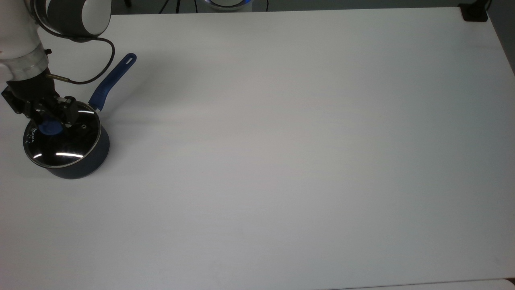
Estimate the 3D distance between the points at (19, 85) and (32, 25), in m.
0.109
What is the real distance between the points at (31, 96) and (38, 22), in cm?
13.6
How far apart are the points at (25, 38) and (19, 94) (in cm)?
11.9
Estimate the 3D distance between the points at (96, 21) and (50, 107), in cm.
23.4
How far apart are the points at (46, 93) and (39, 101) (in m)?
0.040
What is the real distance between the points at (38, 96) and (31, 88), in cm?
2.2
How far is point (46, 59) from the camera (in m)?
0.648
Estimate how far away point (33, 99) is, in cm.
67.0
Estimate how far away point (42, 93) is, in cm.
67.1
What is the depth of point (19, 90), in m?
0.650
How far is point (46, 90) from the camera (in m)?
0.676
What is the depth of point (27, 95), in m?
0.659
